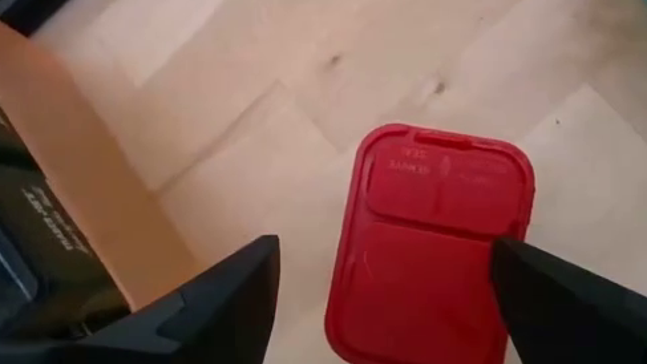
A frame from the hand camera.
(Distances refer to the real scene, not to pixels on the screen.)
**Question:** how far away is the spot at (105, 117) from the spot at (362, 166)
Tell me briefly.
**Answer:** About 16.4 cm, straight-line.

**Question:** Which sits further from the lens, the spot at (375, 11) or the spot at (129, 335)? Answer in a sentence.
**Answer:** That's the spot at (375, 11).

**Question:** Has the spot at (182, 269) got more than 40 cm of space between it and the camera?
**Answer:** No

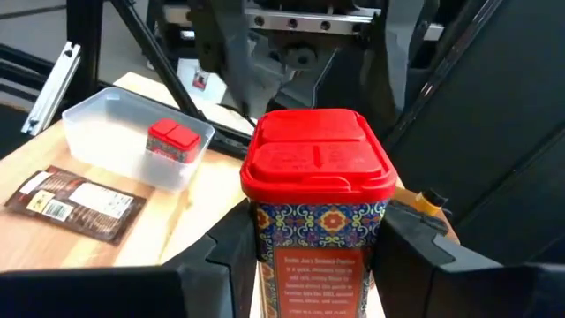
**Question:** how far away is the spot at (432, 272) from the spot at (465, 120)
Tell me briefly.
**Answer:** About 131.2 cm, straight-line.

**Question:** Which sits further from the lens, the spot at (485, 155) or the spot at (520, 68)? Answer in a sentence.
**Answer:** That's the spot at (485, 155).

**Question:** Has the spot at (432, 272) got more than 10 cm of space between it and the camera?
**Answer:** No

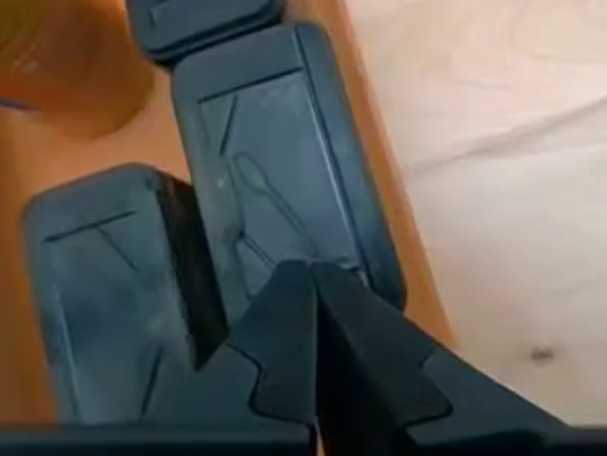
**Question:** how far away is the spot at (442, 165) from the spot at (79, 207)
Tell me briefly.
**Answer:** About 10.7 cm, straight-line.

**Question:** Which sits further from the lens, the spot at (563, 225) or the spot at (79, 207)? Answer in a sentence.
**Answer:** That's the spot at (563, 225).

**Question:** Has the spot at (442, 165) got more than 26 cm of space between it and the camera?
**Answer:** No

